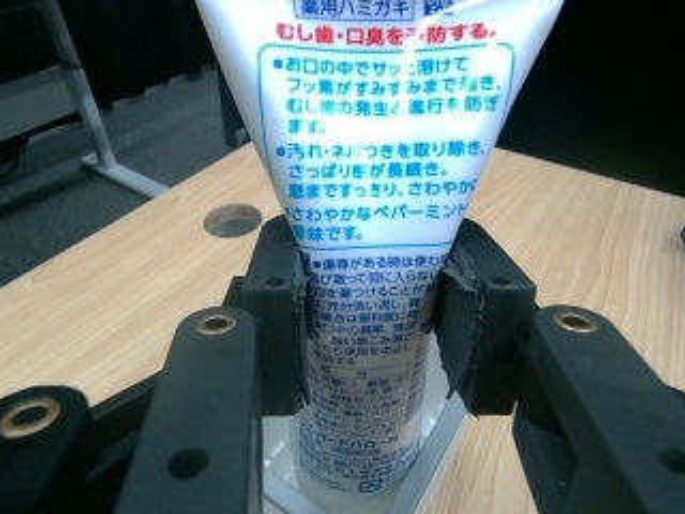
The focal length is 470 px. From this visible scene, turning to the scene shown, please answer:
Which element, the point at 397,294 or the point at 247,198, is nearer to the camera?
the point at 397,294

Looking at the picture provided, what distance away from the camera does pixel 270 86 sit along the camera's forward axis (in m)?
0.08

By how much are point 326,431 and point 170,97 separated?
244.5cm

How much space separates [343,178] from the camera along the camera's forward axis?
84 mm

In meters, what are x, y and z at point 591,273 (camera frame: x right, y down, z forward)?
(0.187, 0.012, 0.350)

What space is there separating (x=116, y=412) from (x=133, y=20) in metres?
2.42

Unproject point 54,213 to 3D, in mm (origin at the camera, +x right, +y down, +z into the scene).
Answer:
(-971, -148, 1541)

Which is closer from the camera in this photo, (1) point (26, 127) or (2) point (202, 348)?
(2) point (202, 348)

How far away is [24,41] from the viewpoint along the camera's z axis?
1.56 metres

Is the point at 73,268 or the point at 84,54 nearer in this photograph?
the point at 73,268

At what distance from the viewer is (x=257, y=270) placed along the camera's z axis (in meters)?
0.08

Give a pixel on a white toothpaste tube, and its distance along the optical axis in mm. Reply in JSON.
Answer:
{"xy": [373, 161], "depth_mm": 83}

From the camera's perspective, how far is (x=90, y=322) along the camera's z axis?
311 mm

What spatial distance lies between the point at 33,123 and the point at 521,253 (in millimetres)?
1617

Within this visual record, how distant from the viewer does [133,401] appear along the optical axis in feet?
0.23

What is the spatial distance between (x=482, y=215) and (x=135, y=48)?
220.6 cm

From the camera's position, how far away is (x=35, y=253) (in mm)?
1385

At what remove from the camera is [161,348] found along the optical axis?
0.969 ft
